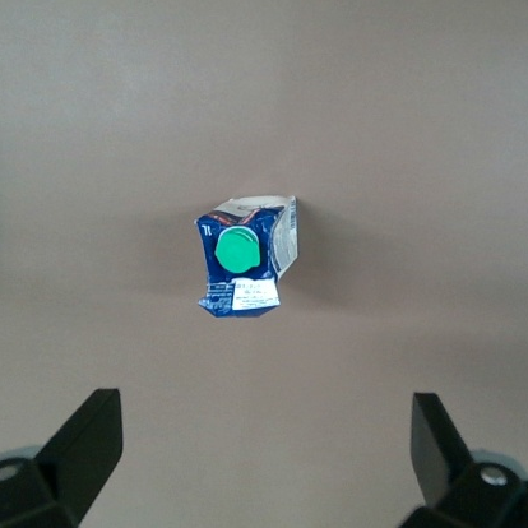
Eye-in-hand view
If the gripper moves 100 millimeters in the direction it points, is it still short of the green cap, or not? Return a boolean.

true

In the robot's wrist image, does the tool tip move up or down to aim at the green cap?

up

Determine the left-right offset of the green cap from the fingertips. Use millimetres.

36 millimeters left

